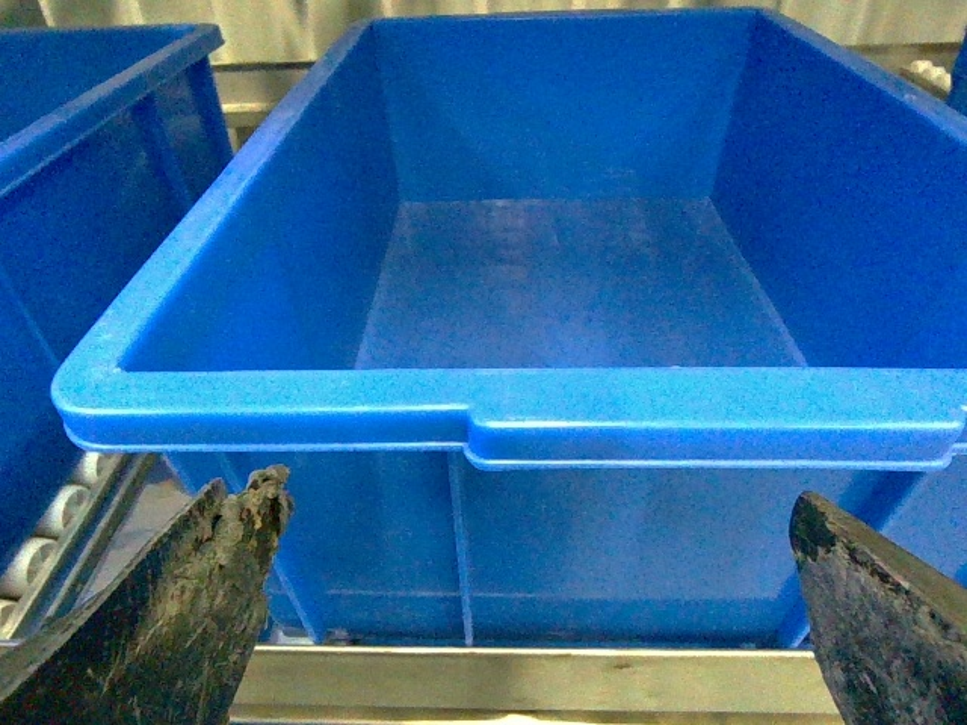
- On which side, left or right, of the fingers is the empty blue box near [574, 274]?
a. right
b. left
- a.
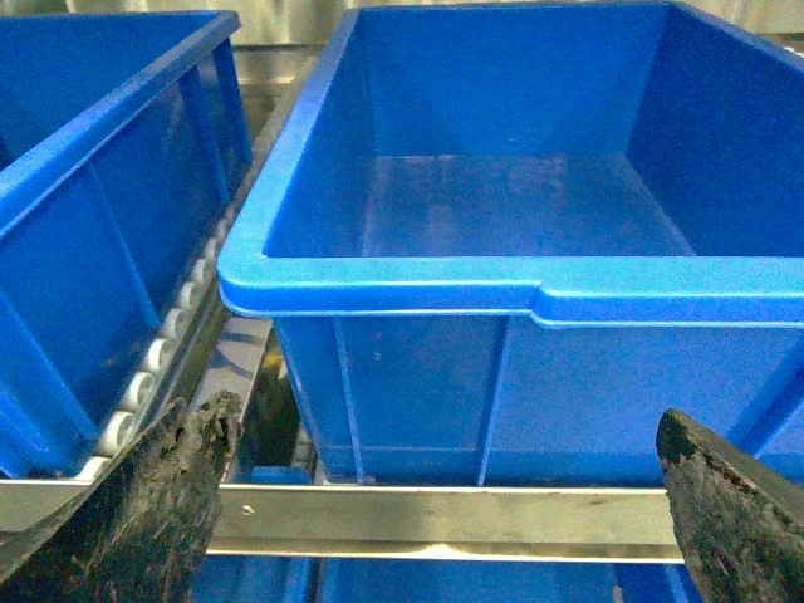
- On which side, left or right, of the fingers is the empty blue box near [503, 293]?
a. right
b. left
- a.
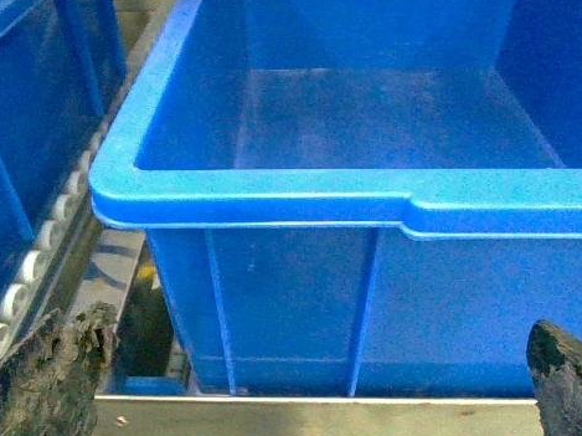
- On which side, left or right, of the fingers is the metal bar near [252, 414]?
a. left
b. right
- a.
